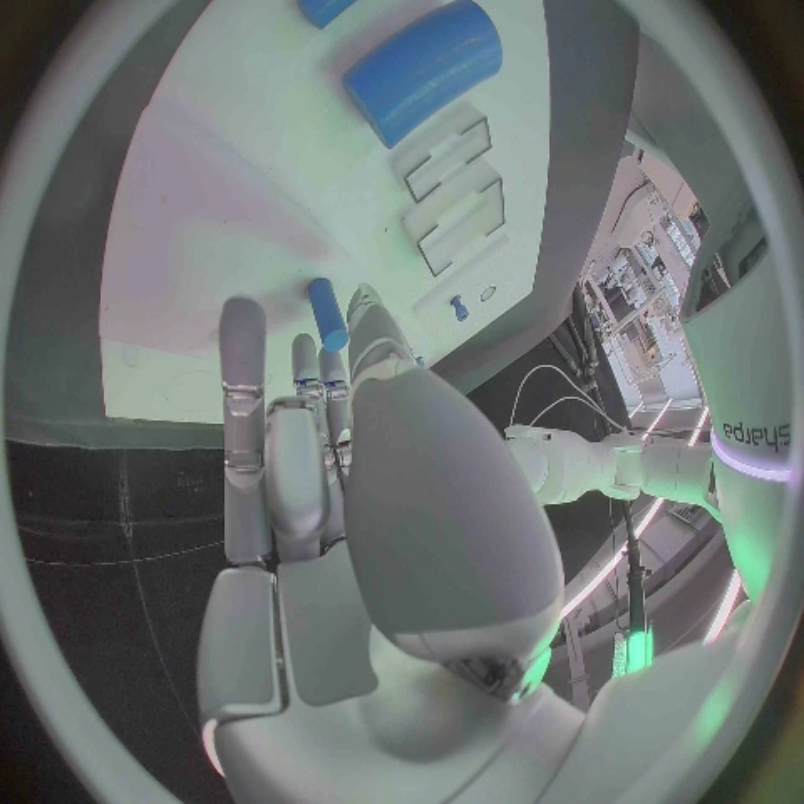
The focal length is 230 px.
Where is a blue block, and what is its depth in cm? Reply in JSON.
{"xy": [330, 325], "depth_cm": 12.8}
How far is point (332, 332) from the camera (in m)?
0.127
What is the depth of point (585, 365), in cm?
56.6
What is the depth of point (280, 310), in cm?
15.1
